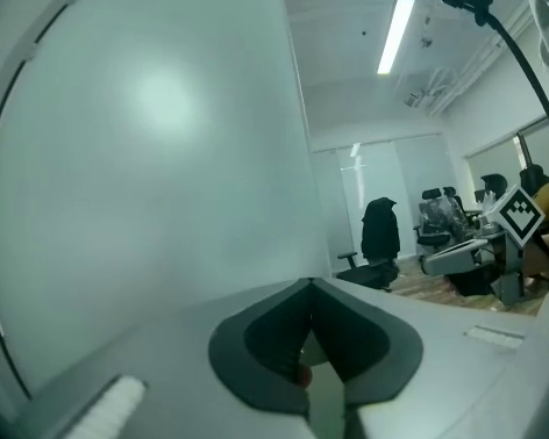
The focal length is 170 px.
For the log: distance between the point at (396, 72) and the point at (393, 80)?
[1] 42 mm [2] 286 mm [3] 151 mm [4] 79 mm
[2] 286 mm
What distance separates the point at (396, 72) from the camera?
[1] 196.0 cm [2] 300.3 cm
[1] 196.0 cm
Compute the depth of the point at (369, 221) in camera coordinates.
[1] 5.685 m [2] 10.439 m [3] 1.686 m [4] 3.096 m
[3] 1.686 m
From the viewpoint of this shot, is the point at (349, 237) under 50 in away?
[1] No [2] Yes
[1] No
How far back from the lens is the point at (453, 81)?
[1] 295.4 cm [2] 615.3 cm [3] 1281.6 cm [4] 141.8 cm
[4] 141.8 cm
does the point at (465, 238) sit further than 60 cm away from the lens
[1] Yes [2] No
[1] Yes
